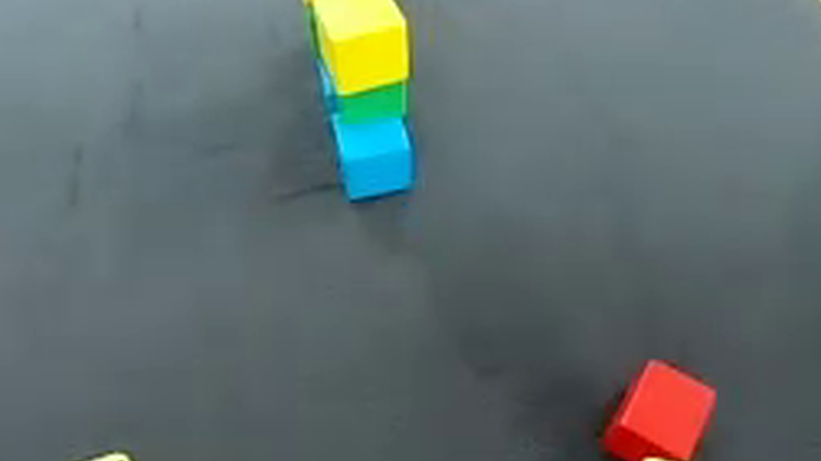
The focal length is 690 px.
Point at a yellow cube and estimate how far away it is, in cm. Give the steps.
Pixel: (361, 24)
Edges: (321, 49), (408, 33)
Apparent size = √((408 - 321)² + (49 - 33)²) = 88 px
Real size ≈ 3.4 cm
Distance from the camera = focal length × real size / apparent size = 690 × 3.4 / 88 = 26.7 cm
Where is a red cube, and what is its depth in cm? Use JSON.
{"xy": [659, 423], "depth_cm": 22.7}
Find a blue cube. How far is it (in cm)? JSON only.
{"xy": [374, 152], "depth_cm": 30.2}
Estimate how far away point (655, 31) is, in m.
0.39
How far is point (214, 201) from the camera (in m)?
0.33
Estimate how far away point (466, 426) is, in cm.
26.0
